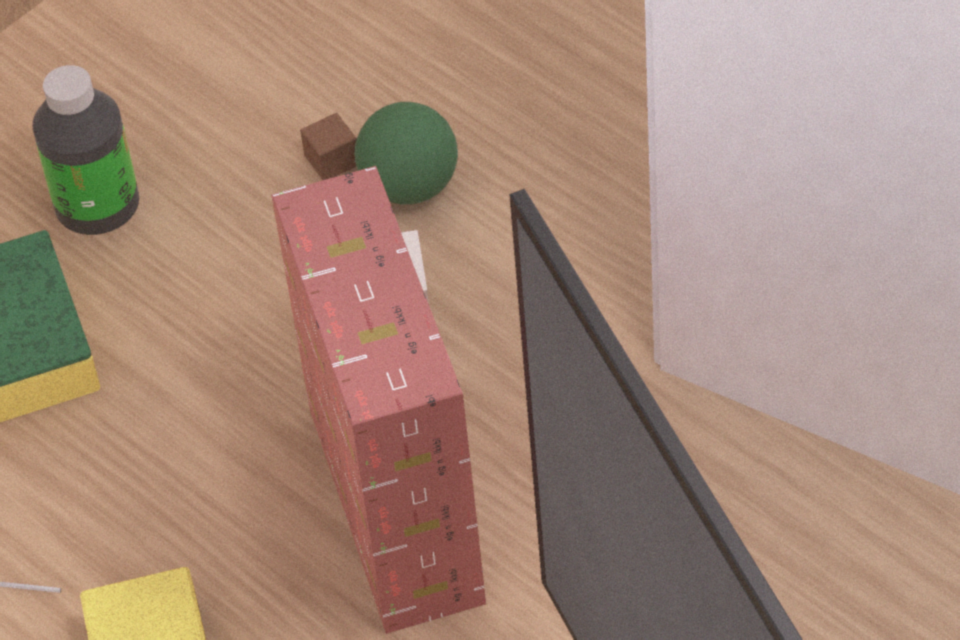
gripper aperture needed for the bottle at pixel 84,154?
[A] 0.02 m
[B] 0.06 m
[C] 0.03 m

[B]

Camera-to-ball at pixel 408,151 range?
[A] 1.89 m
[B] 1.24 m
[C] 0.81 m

[A]

